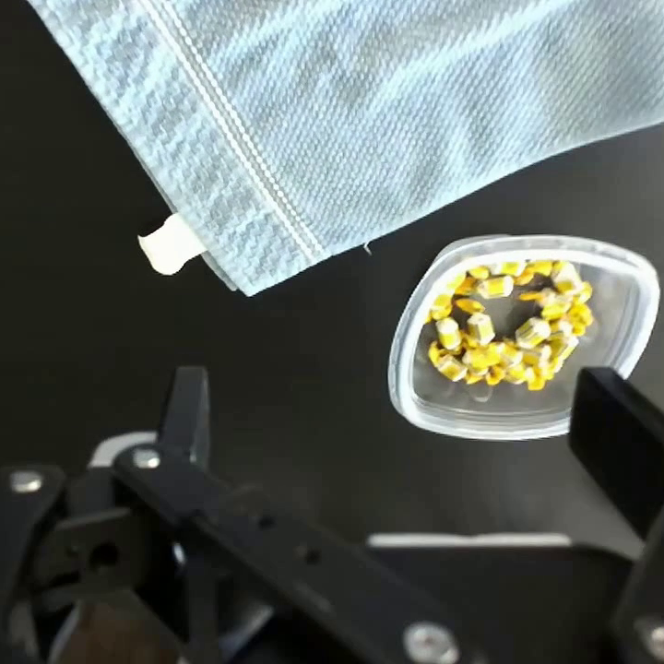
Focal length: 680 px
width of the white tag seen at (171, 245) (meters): 0.04
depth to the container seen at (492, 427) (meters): 0.57
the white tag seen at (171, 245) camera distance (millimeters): 474
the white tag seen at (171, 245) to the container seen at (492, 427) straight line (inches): 12
